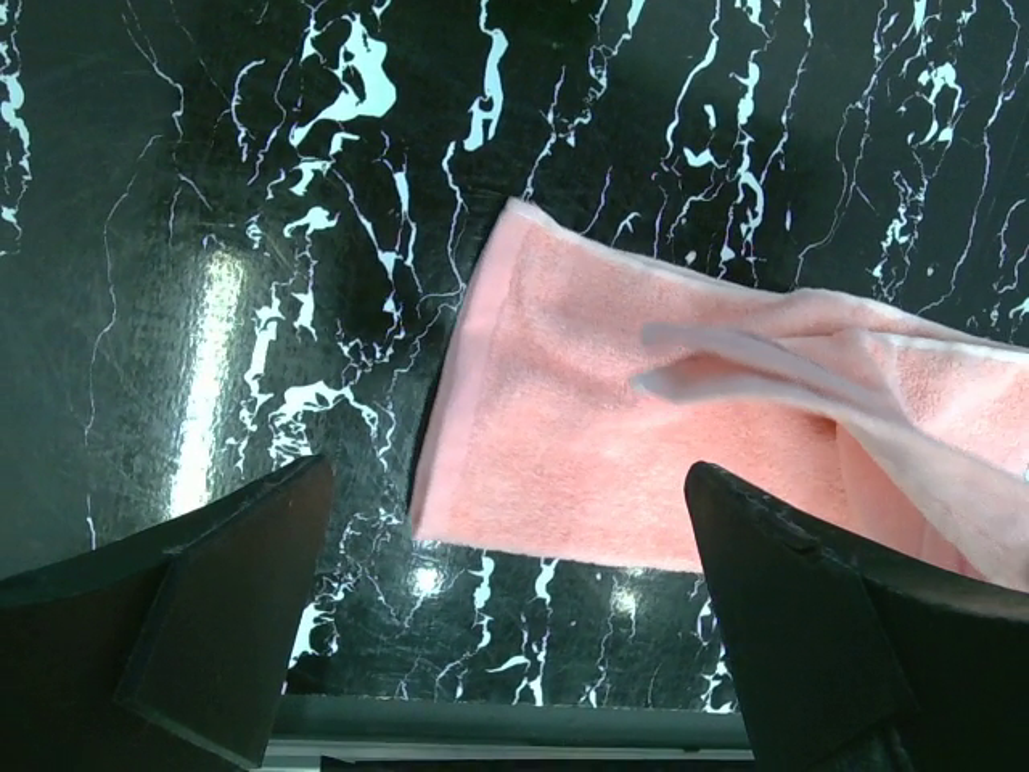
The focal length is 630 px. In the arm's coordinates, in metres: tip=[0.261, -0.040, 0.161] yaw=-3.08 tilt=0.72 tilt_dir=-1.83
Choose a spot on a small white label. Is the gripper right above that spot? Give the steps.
Small white label: at (708, 388)
Where the gripper would land: (423, 372)
Error right in the image ≈ 0.138 m
Error up in the image ≈ -0.008 m
Image right, in the arm's axes = (cos(yaw), sin(yaw)) = (cos(-3.08), sin(-3.08)) = (-0.998, -0.062)
Image up, in the arm's axes = (-sin(yaw), cos(yaw)) = (0.062, -0.998)
Move = error right · image right + error up · image up = 0.138 · (-0.998, -0.062) + (-0.008) · (0.062, -0.998) = (-0.138, -0.001) m
Goal = tip + move = (0.261, -0.040) + (-0.138, -0.001) = (0.123, -0.041) m
Distance to move = √((-0.138)² + (-0.001)²) = 0.138 m
Lined up (within 0.02 m)? 0.138 ≥ 0.02, so no
